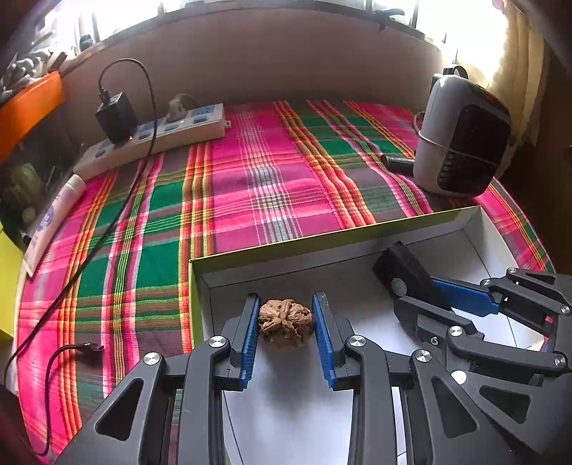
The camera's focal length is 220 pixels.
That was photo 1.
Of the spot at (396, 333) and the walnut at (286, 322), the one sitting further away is the spot at (396, 333).
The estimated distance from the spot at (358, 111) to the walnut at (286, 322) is 14.7 inches.
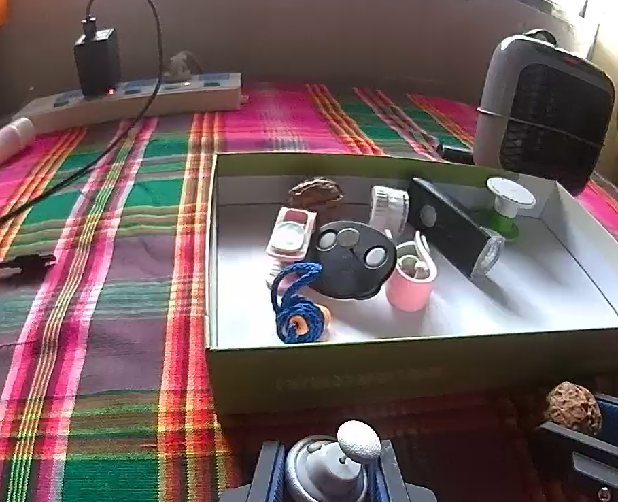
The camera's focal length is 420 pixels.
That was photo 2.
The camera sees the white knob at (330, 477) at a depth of 3.7 inches.
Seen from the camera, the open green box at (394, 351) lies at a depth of 5.0 inches.
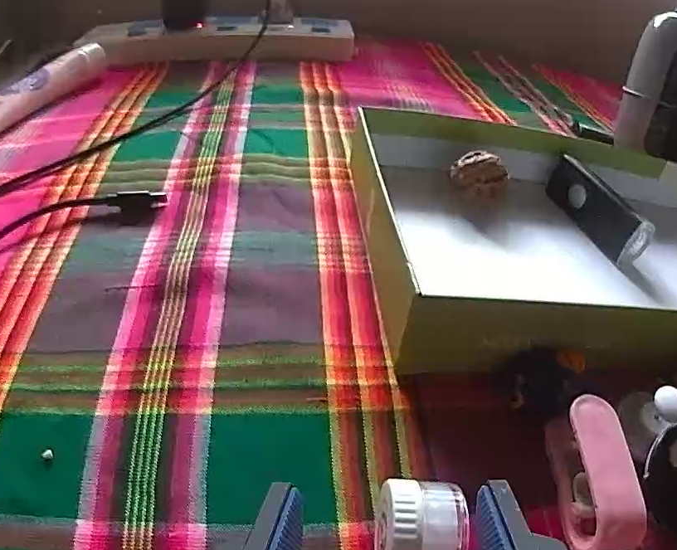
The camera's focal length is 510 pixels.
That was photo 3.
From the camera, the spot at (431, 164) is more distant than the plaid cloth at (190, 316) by 3.7 inches.
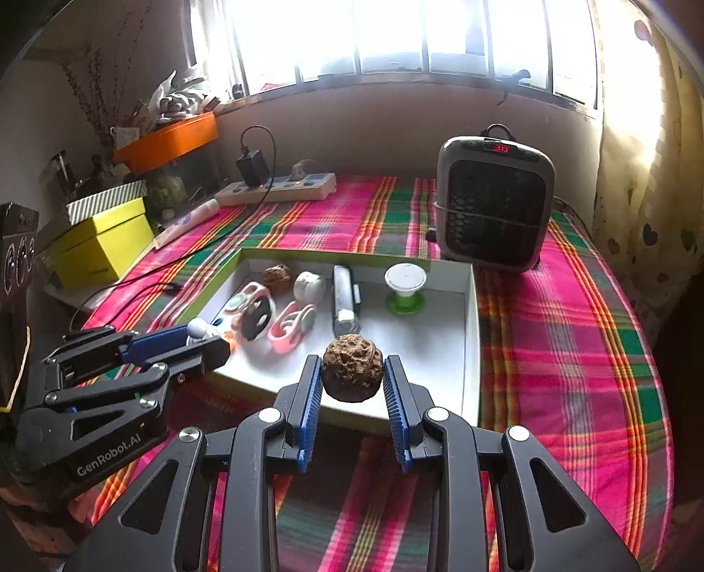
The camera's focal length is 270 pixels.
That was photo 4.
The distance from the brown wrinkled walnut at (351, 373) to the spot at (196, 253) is 14.2 inches.
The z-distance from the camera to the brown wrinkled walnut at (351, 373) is 4.2 inches.
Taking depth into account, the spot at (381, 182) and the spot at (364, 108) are 6.9 inches apart.
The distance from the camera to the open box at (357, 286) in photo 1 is 5.5 inches.
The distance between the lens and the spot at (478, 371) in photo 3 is 6.6 inches.
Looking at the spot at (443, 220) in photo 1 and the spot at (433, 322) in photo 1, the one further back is the spot at (443, 220) in photo 1.
